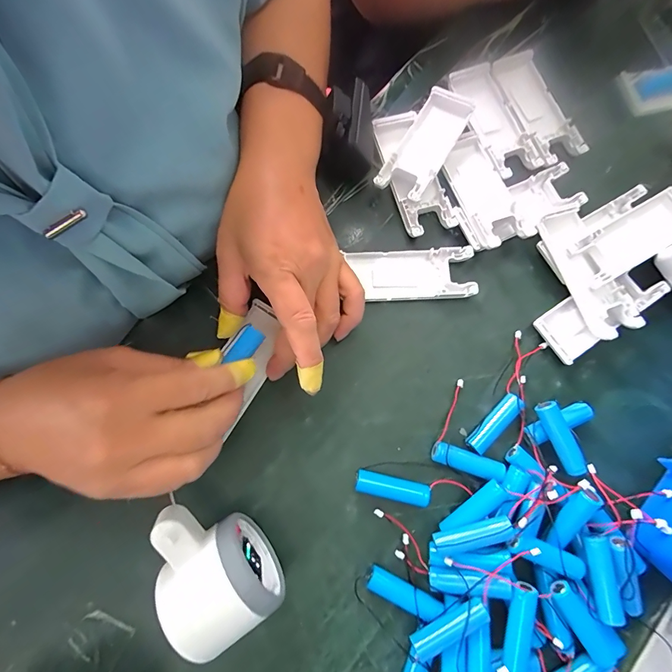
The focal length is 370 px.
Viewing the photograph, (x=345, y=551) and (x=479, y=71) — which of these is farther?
(x=479, y=71)

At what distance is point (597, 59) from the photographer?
1.167 ft

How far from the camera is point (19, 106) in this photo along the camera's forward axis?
0.536 ft

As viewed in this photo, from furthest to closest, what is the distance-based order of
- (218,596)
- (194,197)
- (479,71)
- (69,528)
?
(479,71)
(69,528)
(194,197)
(218,596)

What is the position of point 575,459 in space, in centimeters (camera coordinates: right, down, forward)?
(15.9, 8.2, 24.8)

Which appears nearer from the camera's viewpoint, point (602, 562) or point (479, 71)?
point (602, 562)

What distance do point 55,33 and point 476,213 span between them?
0.264 meters

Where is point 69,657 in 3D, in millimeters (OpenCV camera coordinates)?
(-171, 207, 239)

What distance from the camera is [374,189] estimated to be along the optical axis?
0.312m

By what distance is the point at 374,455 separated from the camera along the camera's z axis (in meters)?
0.271

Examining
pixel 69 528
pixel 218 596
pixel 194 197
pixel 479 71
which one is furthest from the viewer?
pixel 479 71

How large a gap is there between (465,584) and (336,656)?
9.8 cm

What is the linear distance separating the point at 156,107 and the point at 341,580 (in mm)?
306

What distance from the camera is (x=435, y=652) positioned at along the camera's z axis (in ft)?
0.762

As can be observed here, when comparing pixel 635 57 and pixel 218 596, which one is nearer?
pixel 218 596

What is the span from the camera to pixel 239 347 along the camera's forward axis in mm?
245

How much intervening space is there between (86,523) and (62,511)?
1.9 centimetres

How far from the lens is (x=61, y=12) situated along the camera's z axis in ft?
0.506

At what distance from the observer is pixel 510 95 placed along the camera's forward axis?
0.326 meters

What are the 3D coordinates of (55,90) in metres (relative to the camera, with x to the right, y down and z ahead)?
(-0.125, -0.109, 0.165)

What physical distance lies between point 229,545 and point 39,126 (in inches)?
9.05

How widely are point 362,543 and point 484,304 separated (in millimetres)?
198

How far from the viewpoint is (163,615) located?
0.201m
